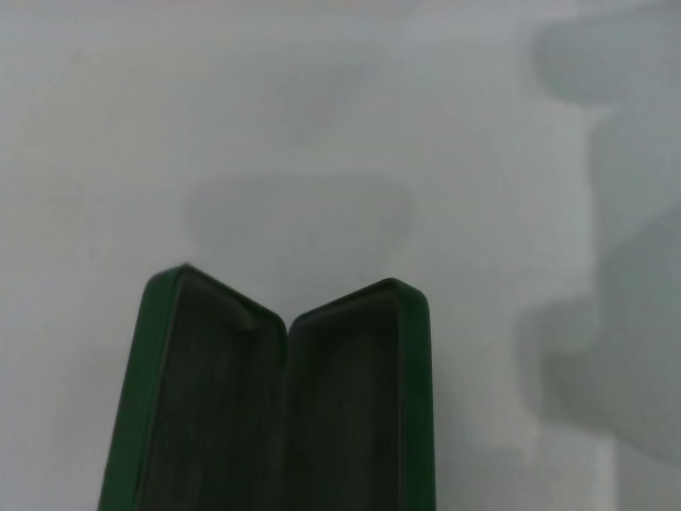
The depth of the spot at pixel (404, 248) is 282 mm.
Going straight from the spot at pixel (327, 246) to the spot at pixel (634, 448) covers 143 mm.
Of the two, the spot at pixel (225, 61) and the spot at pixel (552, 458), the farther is the spot at pixel (225, 61).
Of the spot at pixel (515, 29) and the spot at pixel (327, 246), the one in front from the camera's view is the spot at pixel (327, 246).
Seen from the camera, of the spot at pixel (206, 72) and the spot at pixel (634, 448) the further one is the spot at pixel (206, 72).
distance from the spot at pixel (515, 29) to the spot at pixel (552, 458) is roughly 212 mm
